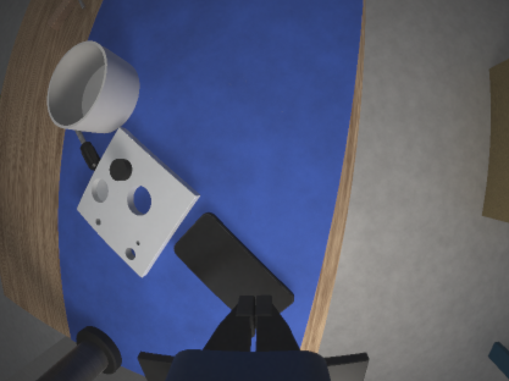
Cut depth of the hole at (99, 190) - 11 mm
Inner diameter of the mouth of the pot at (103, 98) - 99 mm
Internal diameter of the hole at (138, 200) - 36 mm
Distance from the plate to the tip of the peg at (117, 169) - 13 mm
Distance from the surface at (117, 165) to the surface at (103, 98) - 80 mm
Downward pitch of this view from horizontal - 80°
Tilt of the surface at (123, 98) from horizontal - 88°
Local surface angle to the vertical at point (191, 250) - 90°
